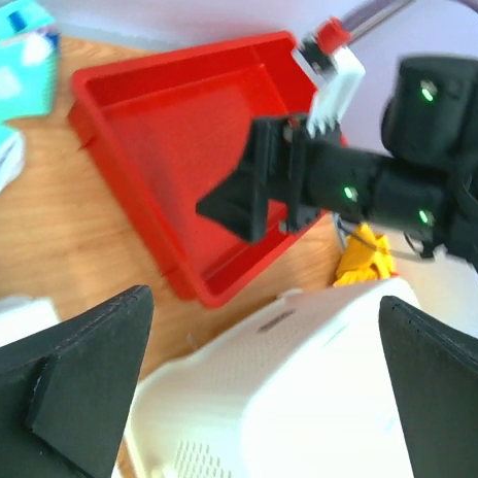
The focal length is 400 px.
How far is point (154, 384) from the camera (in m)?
0.445
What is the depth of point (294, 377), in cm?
35.2
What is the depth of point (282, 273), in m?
0.655
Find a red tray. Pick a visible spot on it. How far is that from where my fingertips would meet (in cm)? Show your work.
Where the fingertips would meet: at (263, 301), depth ~ 14.9 cm
Red tray: at (162, 121), depth ~ 55.5 cm
Forward = object depth - fingertip depth = 55.5 - 14.9 = 40.6 cm
Right of the fingertips ~ -14.3 cm
Down from the fingertips ~ -19.8 cm
Straight-line distance = sqrt(forward**2 + right**2 + down**2) = sqrt(40.6**2 + (-14.3)**2 + (-19.8)**2) = 47.4 cm
